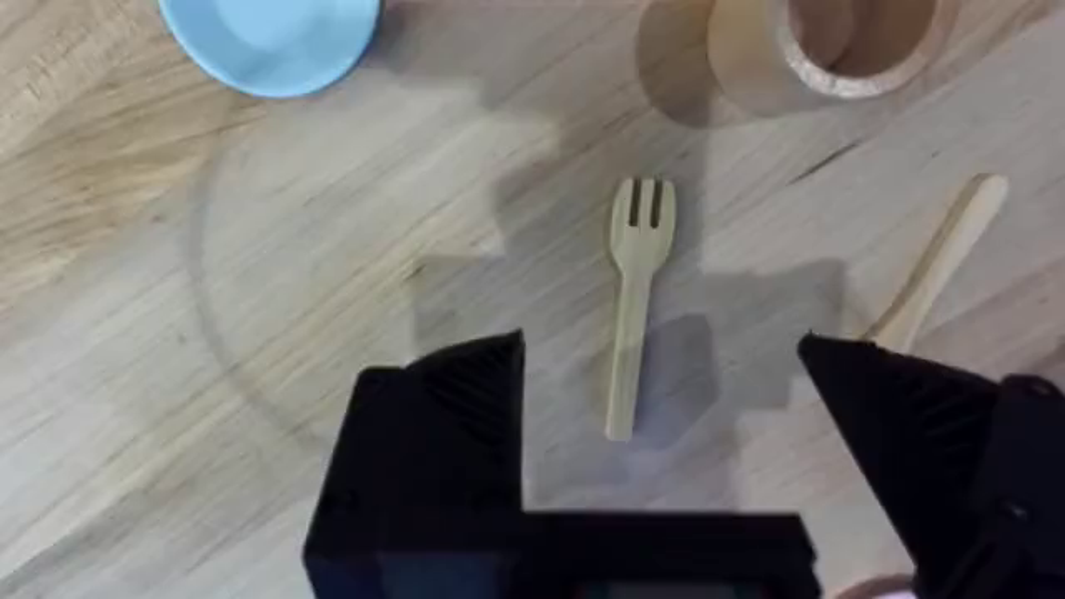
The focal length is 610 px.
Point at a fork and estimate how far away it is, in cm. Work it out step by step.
Location: (644, 200)
Opposite edges: (618, 440), (647, 179)
Size in pixels = √((647 - 618)² + (440 - 179)²) = 263 px
True size ≈ 11.5 cm
Depth = focal length · true size / size in pixels = 610 · 11.5 / 263 = 26.7 cm
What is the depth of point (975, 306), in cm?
26.3
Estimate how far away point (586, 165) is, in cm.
24.5
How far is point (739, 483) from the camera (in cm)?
28.0
